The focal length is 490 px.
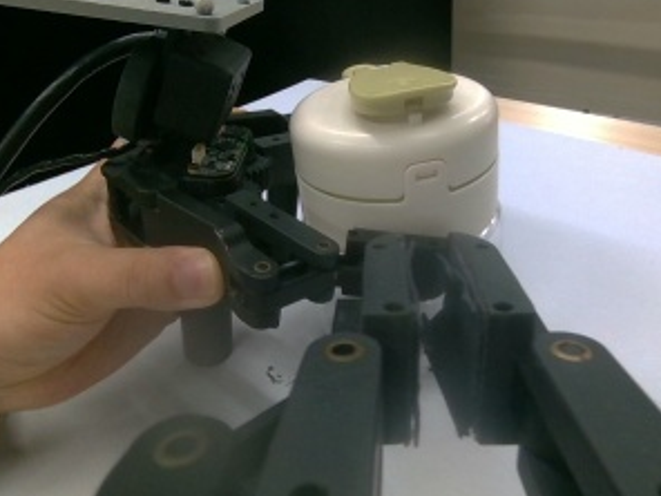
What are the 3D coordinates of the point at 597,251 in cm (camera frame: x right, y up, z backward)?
(15.1, -0.2, -26.0)

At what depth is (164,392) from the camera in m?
0.240

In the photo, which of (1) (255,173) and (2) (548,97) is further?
(2) (548,97)

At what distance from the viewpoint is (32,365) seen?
0.177 metres

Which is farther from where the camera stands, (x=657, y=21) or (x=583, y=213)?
(x=657, y=21)

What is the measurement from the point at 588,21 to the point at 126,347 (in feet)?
4.830

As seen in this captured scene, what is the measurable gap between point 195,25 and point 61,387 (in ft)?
0.472

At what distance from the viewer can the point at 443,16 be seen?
1276 mm

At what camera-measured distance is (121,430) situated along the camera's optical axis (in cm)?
22.7

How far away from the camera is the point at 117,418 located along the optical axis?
233mm

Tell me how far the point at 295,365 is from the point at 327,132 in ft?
0.403

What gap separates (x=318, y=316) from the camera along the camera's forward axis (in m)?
0.261

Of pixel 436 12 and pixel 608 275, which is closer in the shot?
pixel 608 275

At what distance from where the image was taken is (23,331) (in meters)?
0.167

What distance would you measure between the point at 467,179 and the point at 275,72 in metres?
0.852

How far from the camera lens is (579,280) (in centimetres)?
24.3

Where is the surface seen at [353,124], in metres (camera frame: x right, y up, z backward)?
(0.008, 0.040, -0.157)

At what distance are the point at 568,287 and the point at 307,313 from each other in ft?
0.455

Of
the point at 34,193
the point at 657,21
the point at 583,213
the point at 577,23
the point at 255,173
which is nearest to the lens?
the point at 255,173

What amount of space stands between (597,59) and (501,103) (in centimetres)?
104.0

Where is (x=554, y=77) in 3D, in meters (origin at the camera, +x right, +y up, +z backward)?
(0.685, 0.522, -1.406)

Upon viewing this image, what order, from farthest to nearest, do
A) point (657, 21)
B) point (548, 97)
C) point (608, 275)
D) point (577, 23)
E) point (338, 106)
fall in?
point (548, 97) → point (577, 23) → point (657, 21) → point (608, 275) → point (338, 106)

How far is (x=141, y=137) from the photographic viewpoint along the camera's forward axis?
16.9cm
